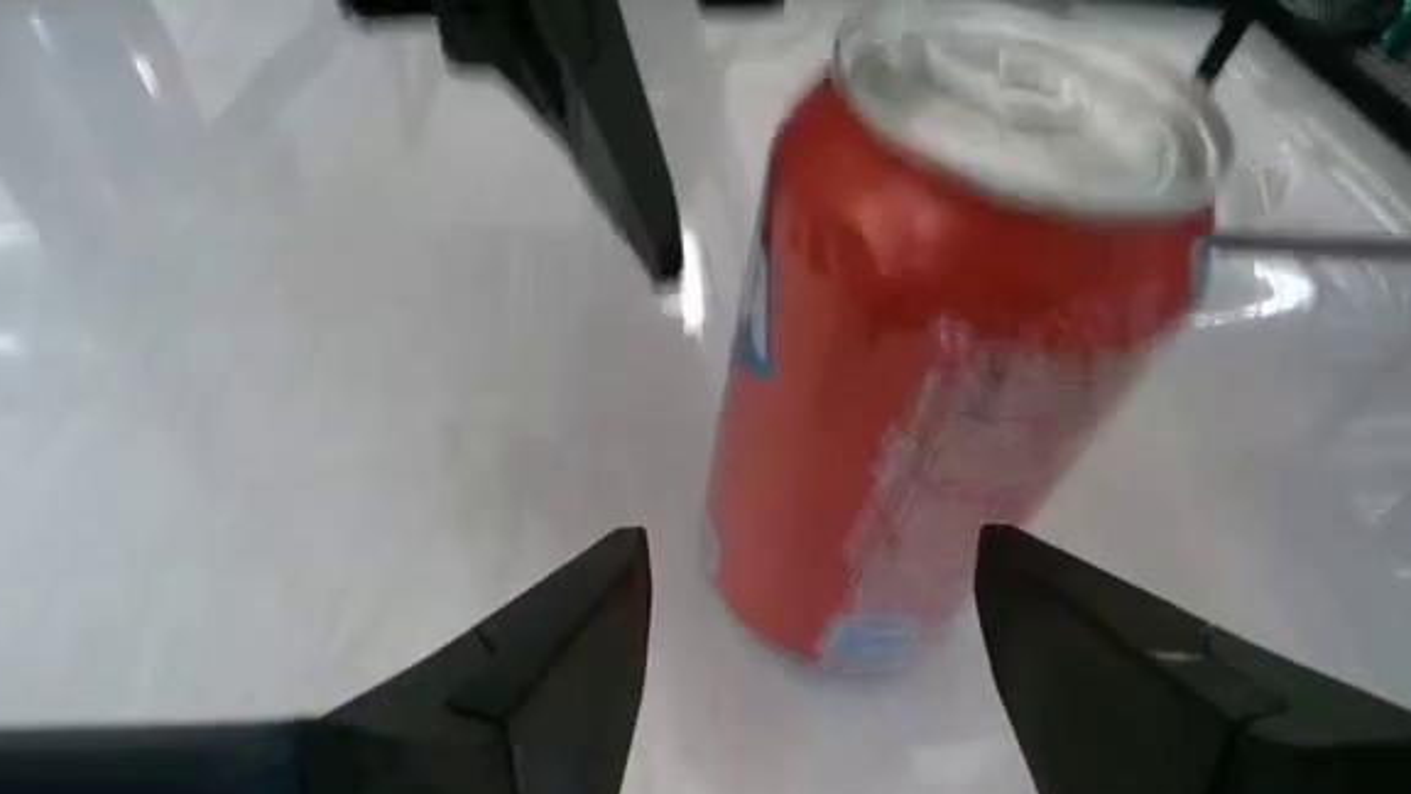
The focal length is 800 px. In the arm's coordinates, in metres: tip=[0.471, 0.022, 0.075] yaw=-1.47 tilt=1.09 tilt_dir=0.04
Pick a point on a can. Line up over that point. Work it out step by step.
Can: pixel (998, 162)
Where the gripper would land: (751, 761)
Gap right in the image ≈ 0.014 m
Gap up in the image ≈ 0.029 m
Image right, in the arm's axes = (cos(yaw), sin(yaw)) = (cos(-1.47), sin(-1.47)) = (0.101, -0.995)
Image up, in the arm's axes = (-sin(yaw), cos(yaw)) = (0.995, 0.101)
Move = gap right * image right + gap up * image up = 0.014 * (0.101, -0.995) + 0.029 * (0.995, 0.101) = (0.030, -0.011) m
Target = tip + move = (0.471, 0.022) + (0.030, -0.011) = (0.501, 0.011) m
Distance to move = sqrt(0.030^2 + (-0.011)^2) = 0.032 m
Lined up already (within 0.02 m)? 0.032 >= 0.02, so no
